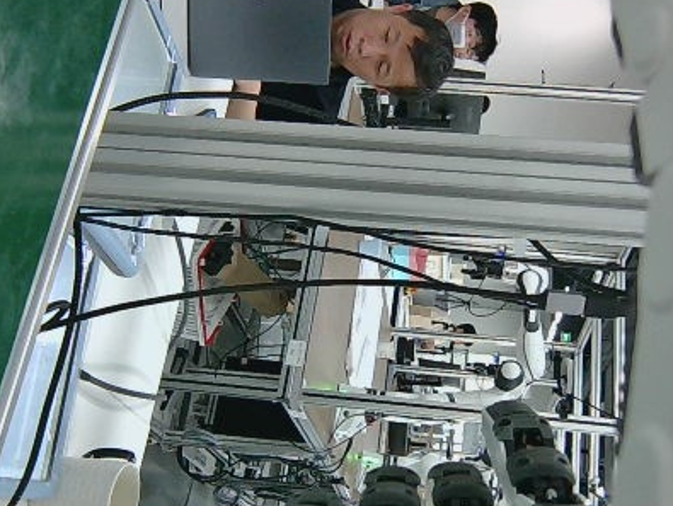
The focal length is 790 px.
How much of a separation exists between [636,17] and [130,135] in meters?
0.501

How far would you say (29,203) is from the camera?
338mm

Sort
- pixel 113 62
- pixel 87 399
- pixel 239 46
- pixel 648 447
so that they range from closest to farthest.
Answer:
pixel 648 447, pixel 113 62, pixel 87 399, pixel 239 46

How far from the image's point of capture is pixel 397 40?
1.659 meters

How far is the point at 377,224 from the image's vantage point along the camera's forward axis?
1.722 ft

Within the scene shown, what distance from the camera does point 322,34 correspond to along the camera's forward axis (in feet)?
4.004

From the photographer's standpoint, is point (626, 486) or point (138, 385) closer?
point (626, 486)

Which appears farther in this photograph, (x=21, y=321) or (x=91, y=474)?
(x=91, y=474)

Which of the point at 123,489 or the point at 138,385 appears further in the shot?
the point at 138,385

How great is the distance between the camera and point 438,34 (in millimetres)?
1713

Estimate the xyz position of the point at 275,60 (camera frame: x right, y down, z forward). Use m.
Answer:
(-0.092, -0.293, 1.244)

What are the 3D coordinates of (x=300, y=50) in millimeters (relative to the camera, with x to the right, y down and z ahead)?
(-53, -305, 1230)

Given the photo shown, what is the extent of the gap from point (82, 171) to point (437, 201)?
22.2cm

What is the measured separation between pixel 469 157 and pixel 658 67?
44.0cm

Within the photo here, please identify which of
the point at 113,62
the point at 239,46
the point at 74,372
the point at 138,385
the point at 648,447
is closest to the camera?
the point at 648,447

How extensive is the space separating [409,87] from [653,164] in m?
1.692

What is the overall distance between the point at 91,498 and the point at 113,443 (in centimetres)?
21.3

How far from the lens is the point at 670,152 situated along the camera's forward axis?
7.5 cm

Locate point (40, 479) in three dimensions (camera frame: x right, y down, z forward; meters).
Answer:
(-0.314, 0.241, 0.846)

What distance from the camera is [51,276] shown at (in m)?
0.362

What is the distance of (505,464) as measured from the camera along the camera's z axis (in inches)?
7.34

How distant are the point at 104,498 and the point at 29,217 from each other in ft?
2.057

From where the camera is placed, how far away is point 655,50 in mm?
82
